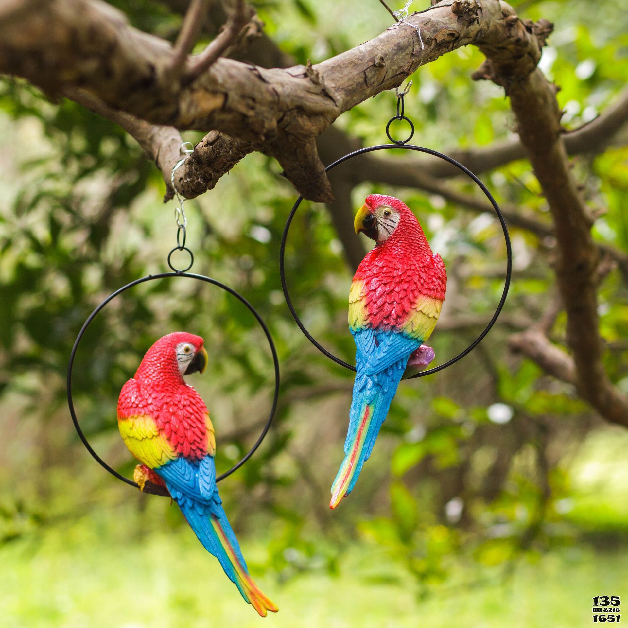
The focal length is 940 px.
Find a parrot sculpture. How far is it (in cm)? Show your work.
Pixel: (387, 322)
Opposite edges: (332, 508), (405, 206)
Size in the image = √((405 − 332)² + (508 − 206)²) = 311 px
True size ≈ 25.4 cm
Depth = focal length × true size / size in the image = 940 × 25.4 / 311 = 76.8 cm
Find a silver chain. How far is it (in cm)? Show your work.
Pixel: (181, 201)
Opposite edges: (178, 227), (183, 142)
Size in the image = √((183 − 178)² + (227 − 142)²) = 85 px
True size ≈ 8.1 cm
Depth = focal length × true size / size in the image = 940 × 8.1 / 85 = 89.6 cm
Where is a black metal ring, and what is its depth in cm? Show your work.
Pixel: (480, 186)
Opposite edges: (282, 286), (507, 228)
Size in the image = √((507 − 282)² + (286 − 228)²) = 232 px
True size ≈ 19.3 cm
Depth = focal length × true size / size in the image = 940 × 19.3 / 232 = 78.2 cm
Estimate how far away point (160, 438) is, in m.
0.803
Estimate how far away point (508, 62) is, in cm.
89.3
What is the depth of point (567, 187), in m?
1.023
